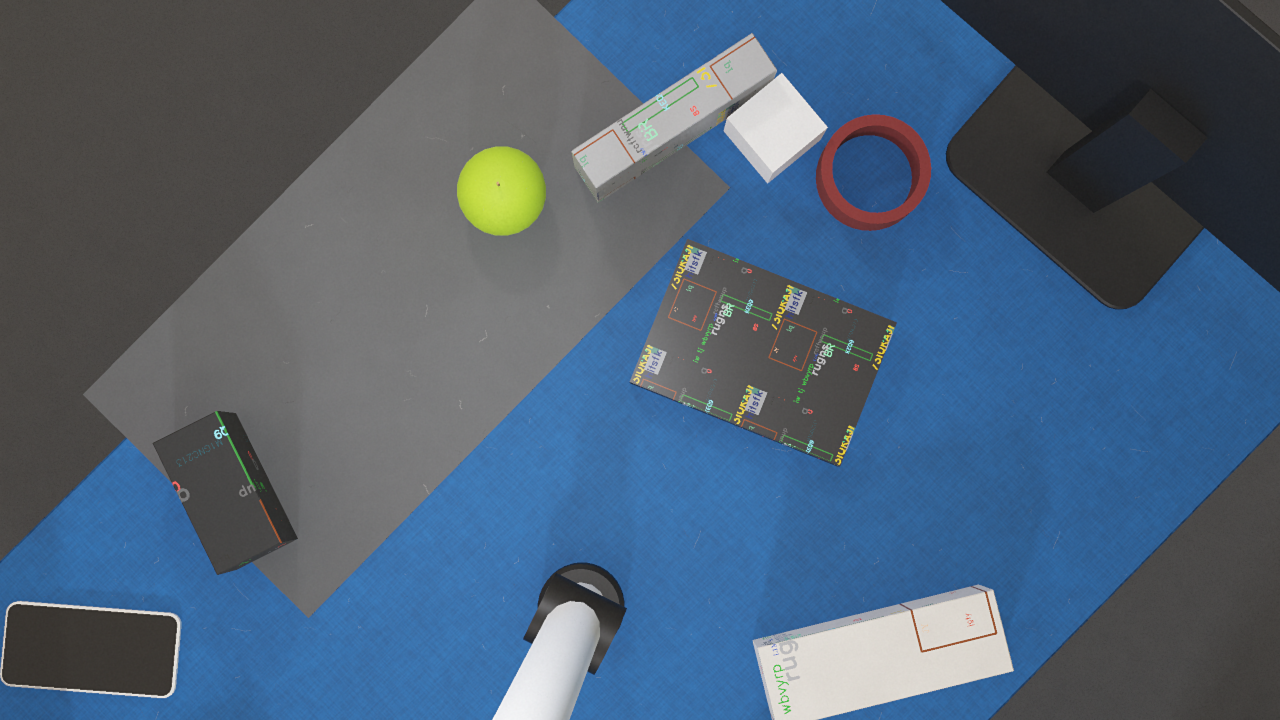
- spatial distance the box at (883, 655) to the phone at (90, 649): 0.7 m
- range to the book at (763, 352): 1.6 m
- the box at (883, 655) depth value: 1.5 m
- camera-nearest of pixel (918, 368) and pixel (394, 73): pixel (918, 368)
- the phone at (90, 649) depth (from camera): 1.6 m
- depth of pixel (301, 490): 1.6 m
